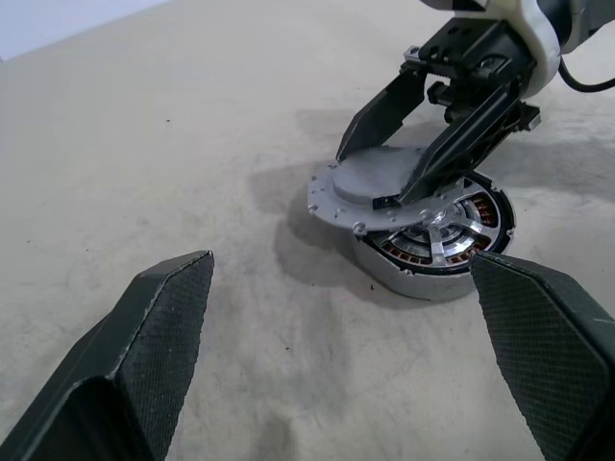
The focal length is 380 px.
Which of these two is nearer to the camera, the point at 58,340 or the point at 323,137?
the point at 58,340

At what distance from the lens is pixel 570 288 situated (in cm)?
7.2

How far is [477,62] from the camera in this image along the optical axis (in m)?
0.18

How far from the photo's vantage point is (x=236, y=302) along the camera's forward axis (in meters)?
0.22

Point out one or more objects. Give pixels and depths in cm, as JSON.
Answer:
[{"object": "spoked rotor", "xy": [440, 223], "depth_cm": 20.0}, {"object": "round grey lid", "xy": [371, 183], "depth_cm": 20.6}, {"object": "grey motor housing", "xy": [423, 273], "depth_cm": 18.9}]

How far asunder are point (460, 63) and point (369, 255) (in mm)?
108

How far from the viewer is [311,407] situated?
17.0cm

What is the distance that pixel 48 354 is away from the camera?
0.657 feet

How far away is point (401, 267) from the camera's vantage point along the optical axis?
0.633ft

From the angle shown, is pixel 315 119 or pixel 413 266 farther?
pixel 315 119

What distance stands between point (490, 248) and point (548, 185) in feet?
0.36

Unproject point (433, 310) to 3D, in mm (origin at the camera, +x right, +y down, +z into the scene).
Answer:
(67, 42, 201)

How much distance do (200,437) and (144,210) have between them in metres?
0.17

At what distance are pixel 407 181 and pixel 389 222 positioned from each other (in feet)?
0.07

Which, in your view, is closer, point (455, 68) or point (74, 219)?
point (455, 68)

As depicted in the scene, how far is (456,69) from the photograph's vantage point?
0.621 ft

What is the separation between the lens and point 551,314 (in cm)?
6.9

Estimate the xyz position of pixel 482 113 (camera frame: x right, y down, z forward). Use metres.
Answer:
(0.082, -0.056, 0.176)
